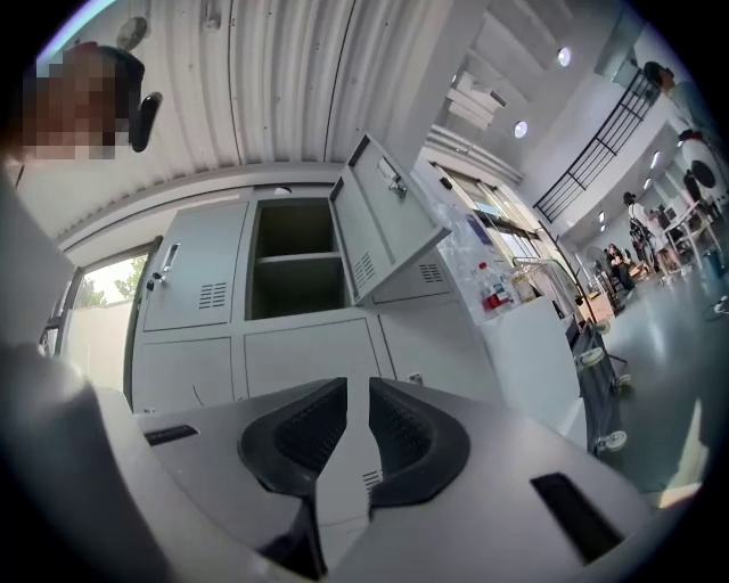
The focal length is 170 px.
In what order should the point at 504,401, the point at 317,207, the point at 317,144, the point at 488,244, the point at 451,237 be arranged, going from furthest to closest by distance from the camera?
the point at 488,244 > the point at 317,144 > the point at 451,237 > the point at 317,207 > the point at 504,401

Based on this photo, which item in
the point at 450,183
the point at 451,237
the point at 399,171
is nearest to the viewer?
the point at 399,171

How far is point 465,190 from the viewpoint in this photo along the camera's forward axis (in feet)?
10.424

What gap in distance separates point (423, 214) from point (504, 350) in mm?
468

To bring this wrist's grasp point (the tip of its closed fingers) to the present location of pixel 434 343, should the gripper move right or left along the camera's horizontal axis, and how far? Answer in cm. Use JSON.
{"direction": "right", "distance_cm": 18.5}

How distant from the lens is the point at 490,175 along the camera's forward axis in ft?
11.899

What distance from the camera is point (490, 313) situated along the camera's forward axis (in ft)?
1.952

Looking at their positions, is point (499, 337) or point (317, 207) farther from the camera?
point (317, 207)

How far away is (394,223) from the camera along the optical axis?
12.50 inches

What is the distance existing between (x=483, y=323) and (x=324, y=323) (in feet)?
1.514

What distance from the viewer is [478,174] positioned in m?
3.596

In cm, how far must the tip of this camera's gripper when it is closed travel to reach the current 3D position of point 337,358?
24.7

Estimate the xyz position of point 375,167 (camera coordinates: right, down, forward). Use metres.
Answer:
(0.033, -0.307, 0.372)

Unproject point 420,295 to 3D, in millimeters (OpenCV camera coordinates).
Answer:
(160, 11, 453)

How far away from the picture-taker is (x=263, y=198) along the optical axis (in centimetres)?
50.0

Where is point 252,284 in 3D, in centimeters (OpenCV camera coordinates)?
(-27.4, -1.9, 38.8)

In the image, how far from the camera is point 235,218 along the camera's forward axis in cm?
44.1

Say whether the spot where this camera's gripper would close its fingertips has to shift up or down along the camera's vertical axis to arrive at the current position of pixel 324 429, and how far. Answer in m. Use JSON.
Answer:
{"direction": "down", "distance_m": 0.026}

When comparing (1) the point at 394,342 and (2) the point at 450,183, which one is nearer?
(1) the point at 394,342

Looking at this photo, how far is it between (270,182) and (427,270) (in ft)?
4.640

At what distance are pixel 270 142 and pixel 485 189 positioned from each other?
5.106 meters

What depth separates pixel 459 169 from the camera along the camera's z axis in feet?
11.261

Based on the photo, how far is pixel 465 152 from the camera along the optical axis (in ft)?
10.102

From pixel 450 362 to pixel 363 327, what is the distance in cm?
23.3

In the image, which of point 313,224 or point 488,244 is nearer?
point 313,224

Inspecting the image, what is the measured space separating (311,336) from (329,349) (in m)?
0.046

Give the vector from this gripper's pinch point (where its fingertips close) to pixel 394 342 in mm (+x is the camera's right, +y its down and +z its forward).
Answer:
(81, 61, 269)
